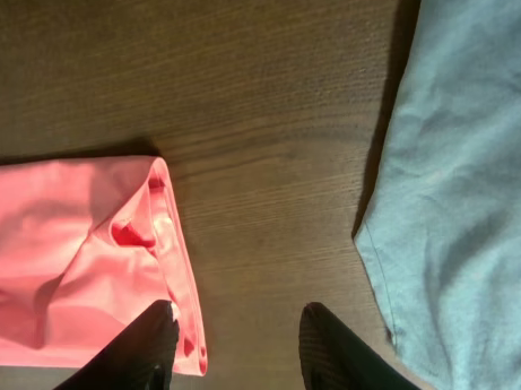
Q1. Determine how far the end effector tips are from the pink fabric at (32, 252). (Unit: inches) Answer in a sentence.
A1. The gap is 7.6 inches.

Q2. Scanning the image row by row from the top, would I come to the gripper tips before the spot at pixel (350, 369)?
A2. Yes.

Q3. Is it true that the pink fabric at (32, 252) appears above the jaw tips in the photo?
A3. Yes.

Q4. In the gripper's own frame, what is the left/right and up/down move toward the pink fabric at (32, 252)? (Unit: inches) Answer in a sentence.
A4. Shift 5.2 inches to the left and 2.6 inches down.

